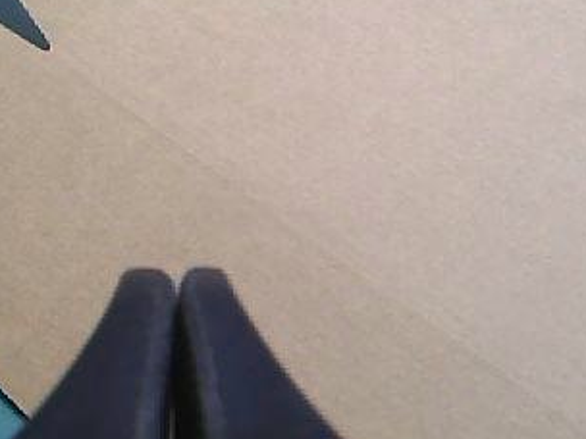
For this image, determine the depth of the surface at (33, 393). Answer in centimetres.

roughly 30.0 cm

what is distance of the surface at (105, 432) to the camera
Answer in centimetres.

roughly 8.3 cm

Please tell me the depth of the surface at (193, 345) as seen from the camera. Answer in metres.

roughly 0.100 m

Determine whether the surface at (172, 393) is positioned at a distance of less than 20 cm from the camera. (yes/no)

yes

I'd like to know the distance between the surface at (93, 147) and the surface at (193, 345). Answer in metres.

roughly 0.253 m

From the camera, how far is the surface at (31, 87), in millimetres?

roughly 355 mm

